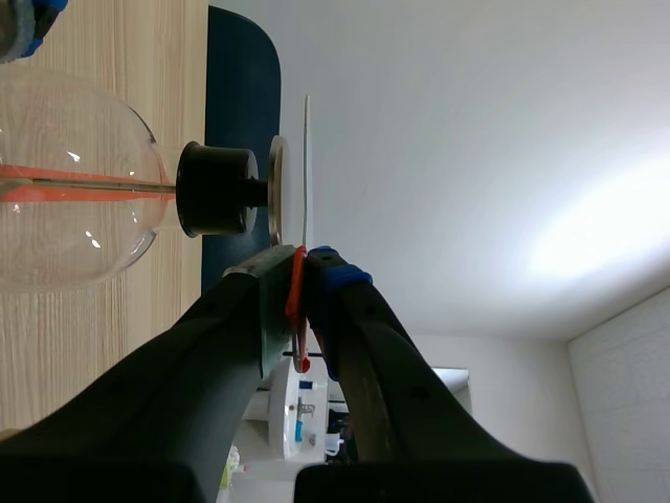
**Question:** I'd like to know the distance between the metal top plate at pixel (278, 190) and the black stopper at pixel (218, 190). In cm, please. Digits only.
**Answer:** 2.4

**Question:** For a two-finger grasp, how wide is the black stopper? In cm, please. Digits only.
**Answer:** 3.4

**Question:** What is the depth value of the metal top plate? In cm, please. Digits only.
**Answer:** 15.1

